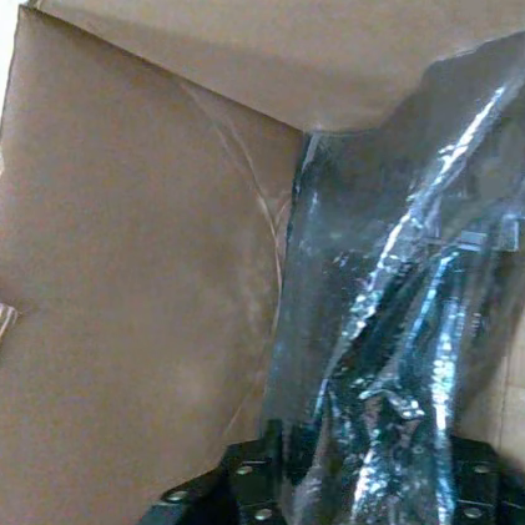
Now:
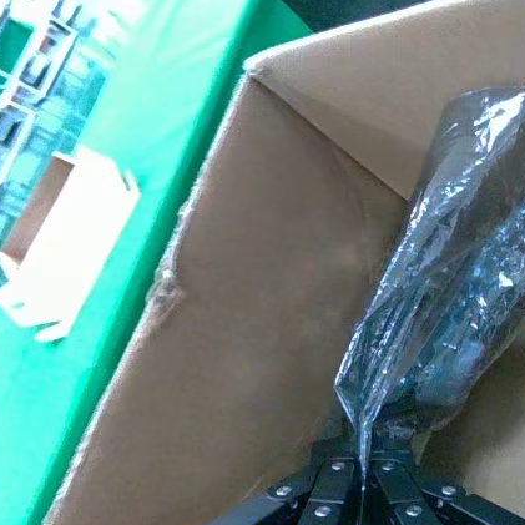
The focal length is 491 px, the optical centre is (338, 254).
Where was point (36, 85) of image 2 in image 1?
out of view
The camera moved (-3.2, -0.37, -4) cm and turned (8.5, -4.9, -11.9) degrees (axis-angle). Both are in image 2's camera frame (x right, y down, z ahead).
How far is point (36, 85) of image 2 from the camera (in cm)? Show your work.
Same point in image 1: out of view, so can't triangulate
Depth by eye ≈ 533.8 cm
